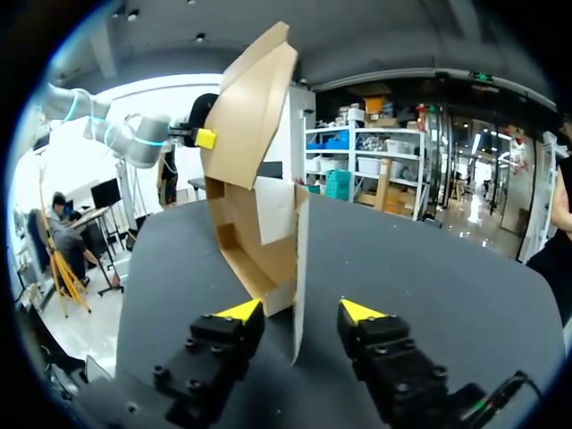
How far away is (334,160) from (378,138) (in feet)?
2.779

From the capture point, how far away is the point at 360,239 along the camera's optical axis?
14.86 inches

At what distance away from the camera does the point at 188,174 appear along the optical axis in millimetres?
2350

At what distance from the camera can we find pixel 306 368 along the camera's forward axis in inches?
5.04

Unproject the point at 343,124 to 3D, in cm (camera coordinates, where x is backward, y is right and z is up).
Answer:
(-278.0, 76.8, 178.4)

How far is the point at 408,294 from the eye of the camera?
0.208m

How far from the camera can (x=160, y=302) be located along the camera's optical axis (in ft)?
0.612

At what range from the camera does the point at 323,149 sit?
3.121 m

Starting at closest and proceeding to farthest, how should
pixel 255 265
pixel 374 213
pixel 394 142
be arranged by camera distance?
pixel 255 265, pixel 374 213, pixel 394 142

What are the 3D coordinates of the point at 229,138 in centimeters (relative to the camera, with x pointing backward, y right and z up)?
(-17.5, -7.5, 9.7)

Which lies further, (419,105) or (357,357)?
(419,105)

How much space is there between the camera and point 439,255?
295 mm

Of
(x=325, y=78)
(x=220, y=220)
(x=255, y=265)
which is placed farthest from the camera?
(x=325, y=78)

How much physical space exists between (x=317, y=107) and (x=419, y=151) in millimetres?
2487

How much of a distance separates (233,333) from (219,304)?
160 mm

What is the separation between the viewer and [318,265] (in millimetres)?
286

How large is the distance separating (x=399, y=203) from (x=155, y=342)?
9.255ft

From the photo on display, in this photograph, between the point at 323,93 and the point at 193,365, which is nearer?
the point at 193,365

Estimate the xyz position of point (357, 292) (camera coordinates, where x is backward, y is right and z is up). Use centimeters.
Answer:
(-22.3, 7.6, -8.1)

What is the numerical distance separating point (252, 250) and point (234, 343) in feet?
0.761

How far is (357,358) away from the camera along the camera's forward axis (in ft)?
0.220

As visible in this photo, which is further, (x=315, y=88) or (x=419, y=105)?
(x=315, y=88)

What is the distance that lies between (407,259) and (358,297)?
144mm
